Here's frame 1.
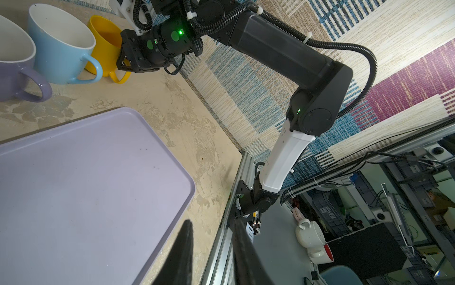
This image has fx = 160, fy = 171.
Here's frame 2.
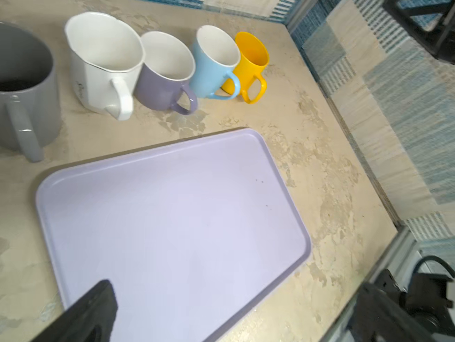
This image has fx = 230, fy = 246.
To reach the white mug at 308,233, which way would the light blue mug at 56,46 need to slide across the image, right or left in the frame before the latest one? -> right
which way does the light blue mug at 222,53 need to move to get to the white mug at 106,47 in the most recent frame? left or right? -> left
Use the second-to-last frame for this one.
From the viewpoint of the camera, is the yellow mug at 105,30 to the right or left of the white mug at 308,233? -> left
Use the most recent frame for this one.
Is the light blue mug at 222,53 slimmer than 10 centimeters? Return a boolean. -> true
